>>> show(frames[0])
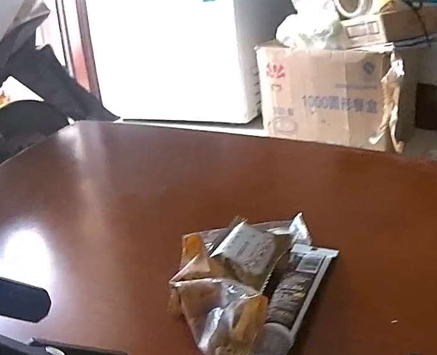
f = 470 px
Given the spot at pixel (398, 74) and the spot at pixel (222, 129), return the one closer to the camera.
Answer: The spot at pixel (398, 74).
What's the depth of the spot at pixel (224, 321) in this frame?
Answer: 0.25 meters.
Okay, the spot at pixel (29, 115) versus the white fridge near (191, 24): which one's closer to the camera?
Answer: The spot at pixel (29, 115).
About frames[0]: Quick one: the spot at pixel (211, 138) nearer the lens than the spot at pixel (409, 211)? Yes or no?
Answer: No.
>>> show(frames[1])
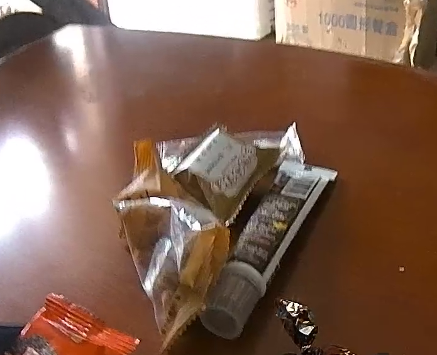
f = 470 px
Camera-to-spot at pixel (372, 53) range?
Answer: 1.37 meters.
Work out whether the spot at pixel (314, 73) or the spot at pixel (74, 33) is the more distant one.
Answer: The spot at pixel (74, 33).
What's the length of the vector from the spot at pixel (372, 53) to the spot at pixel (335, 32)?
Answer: 0.14 meters.
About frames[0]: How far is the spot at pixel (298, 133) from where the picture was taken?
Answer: 1.65 meters.
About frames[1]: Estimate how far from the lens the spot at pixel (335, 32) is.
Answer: 1.42 meters.
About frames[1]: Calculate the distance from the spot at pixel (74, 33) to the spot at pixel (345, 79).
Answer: 0.47 meters.
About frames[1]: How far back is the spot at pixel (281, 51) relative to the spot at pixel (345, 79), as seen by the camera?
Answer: 0.07 meters.
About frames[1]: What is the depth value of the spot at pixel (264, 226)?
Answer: 0.23 meters.
